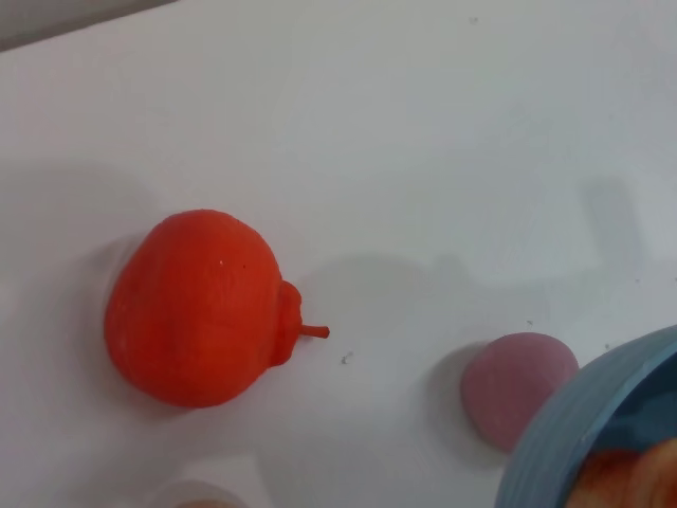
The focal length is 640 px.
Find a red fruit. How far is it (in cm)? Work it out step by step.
Pixel: (196, 307)
Opposite edges: (117, 368), (274, 257)
Size in pixels = √((274 - 117)² + (368 - 257)²) = 192 px
True size ≈ 7.9 cm
Distance from the camera = focal length × true size / size in pixels = 640 × 7.9 / 192 = 26.3 cm
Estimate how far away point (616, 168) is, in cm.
43.9
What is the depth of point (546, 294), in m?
0.384
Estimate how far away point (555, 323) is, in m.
0.379
